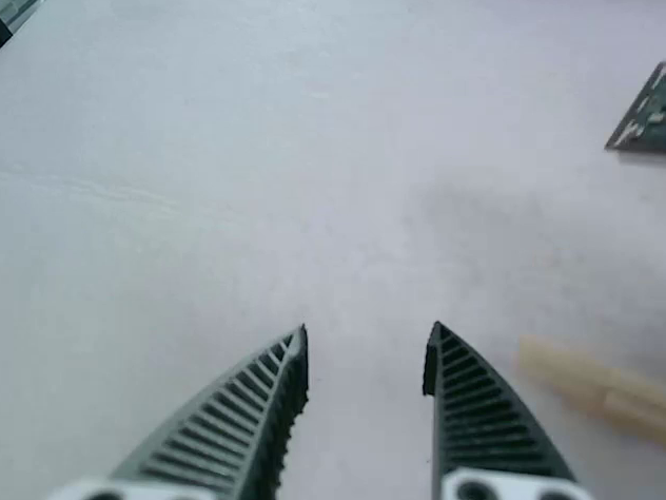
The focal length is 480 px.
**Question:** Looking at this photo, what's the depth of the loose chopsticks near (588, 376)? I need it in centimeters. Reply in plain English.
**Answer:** The loose chopsticks near (588, 376) appears at a camera distance of 19.1 cm.

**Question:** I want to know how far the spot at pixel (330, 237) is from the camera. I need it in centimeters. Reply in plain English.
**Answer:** In this image, the depth of the spot at pixel (330, 237) is roughly 22.9 cm.

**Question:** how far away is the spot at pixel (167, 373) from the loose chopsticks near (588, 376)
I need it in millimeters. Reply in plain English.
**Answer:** The straight-line distance between the loose chopsticks near (588, 376) and the spot at pixel (167, 373) is 172 mm.

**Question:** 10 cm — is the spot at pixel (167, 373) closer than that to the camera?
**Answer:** No

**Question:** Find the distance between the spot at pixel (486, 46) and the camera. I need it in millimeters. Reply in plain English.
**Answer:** The camera sees the spot at pixel (486, 46) at a depth of 273 mm.

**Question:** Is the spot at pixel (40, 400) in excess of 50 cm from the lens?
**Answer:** No

